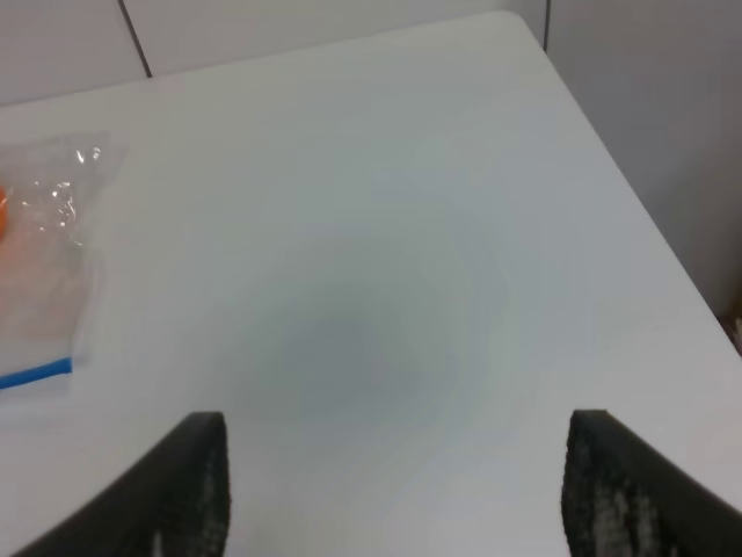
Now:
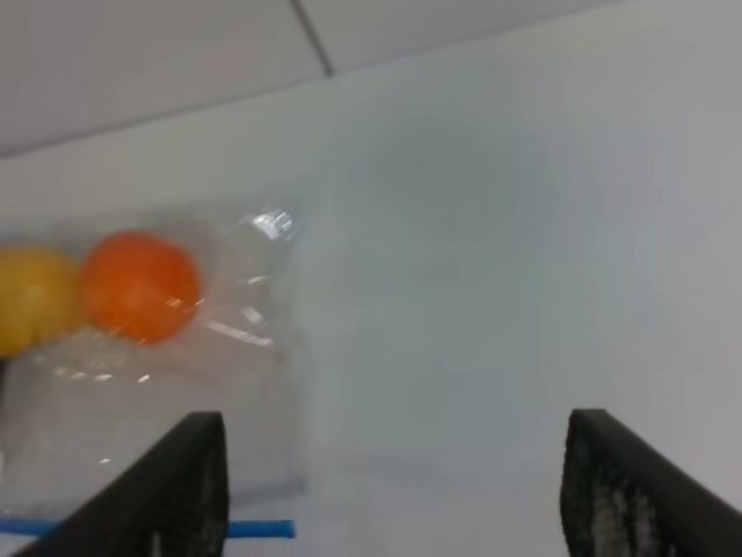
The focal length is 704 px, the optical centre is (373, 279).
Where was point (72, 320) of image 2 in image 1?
out of view
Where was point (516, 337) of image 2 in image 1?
[285, 225]
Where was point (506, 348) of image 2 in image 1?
[277, 233]
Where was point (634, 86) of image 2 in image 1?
[380, 79]
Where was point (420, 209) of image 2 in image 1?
[213, 152]
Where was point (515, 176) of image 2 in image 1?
[291, 130]
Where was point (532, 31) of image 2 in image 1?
[308, 47]
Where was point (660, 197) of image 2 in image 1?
[395, 140]
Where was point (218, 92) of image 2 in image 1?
[40, 71]
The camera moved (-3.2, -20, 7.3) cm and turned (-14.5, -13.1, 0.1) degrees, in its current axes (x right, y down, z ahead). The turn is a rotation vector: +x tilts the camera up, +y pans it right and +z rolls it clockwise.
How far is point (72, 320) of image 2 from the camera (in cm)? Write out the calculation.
Match in image 1: out of view, so can't triangulate
Depth by eye ≈ 49.9 cm
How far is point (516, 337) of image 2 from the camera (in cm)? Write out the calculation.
Match in image 1: (285, 225)
Lens distortion: small
With the camera's turn undone = (285, 225) rotated by (14.5, 13.1, -0.1) degrees = (447, 38)
Shift in y = 38 − 337 = -299 px
Pixels from centre = 38 − 279 = -241 px
Depth = (focal length × move down − pixels from centre × move ahead) ÷ shift = (704 × (-20) − (-241) × 7.3) ÷ (-299) = (-14080 − (-1759.3)) ÷ (-299) = -12320.7 ÷ (-299) = 41.2 cm
